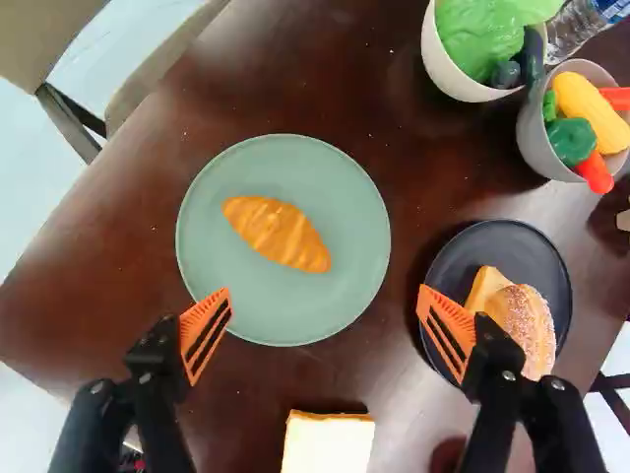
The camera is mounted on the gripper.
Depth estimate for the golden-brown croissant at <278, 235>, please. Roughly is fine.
26 centimetres
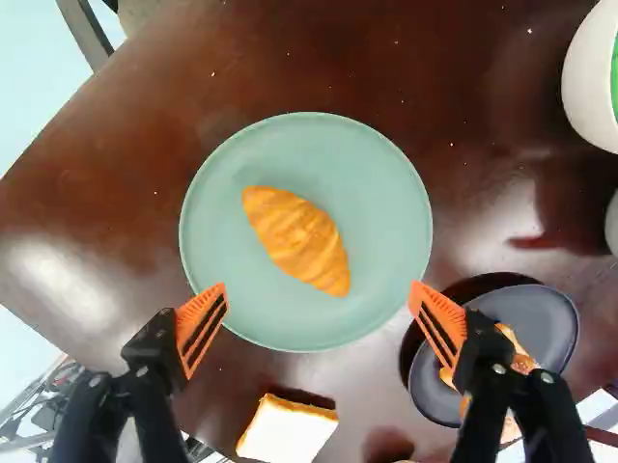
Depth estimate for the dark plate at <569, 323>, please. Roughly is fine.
32 centimetres
